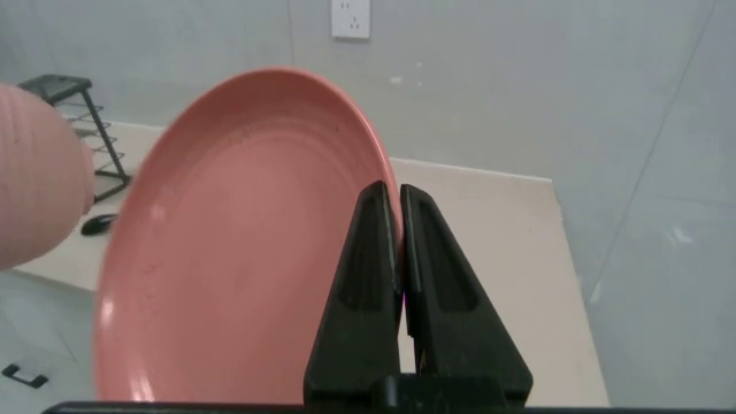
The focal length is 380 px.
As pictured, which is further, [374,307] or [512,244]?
[512,244]

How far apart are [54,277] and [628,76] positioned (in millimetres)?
1012

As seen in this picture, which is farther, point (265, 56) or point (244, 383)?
point (265, 56)

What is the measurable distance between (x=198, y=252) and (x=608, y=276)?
3.254ft

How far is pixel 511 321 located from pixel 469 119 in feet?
1.538

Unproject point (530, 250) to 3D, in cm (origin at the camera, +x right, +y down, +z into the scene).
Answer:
(28.7, 7.9, 66.0)

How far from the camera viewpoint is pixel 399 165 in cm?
92.0

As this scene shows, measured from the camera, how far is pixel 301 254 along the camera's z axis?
14.8 centimetres

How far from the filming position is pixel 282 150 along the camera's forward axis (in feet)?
0.532

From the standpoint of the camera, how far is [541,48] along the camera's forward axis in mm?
715

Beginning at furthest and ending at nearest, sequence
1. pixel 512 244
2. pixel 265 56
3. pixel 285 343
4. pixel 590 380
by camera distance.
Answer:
pixel 265 56 → pixel 512 244 → pixel 590 380 → pixel 285 343

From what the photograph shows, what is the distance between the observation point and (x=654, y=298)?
89.4 centimetres

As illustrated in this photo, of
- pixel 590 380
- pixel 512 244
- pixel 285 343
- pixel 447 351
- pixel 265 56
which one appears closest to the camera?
pixel 447 351

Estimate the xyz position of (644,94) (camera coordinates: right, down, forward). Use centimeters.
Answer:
(51.9, -20.6, 70.2)

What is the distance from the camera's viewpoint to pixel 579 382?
1.380 feet

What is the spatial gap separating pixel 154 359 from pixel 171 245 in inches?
2.04

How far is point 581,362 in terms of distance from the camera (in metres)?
0.445

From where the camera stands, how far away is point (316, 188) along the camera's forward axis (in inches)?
5.87

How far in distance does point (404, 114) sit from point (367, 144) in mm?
763

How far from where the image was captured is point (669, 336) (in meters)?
0.933

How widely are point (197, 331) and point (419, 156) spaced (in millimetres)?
781

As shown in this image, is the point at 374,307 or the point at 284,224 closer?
the point at 374,307

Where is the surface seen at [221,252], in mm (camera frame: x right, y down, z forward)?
(-66, 21, 171)
